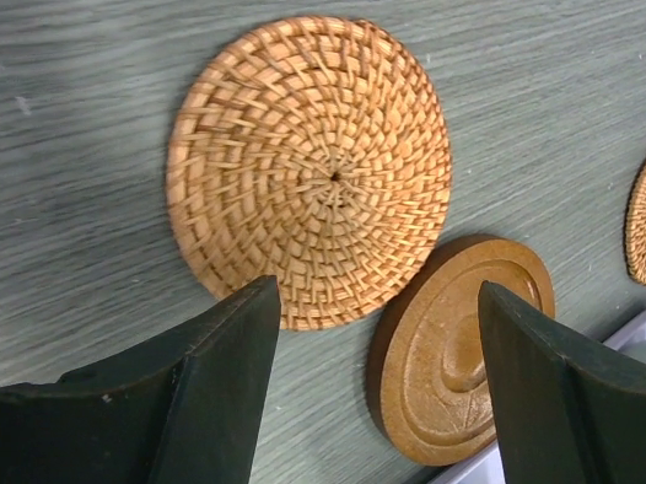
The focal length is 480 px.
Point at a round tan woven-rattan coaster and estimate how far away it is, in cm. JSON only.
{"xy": [308, 175], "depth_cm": 15.8}
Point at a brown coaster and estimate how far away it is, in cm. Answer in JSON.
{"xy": [429, 399], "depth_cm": 21.1}
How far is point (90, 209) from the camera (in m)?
0.128
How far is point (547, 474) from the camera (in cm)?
8.7
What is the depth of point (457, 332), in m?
0.216
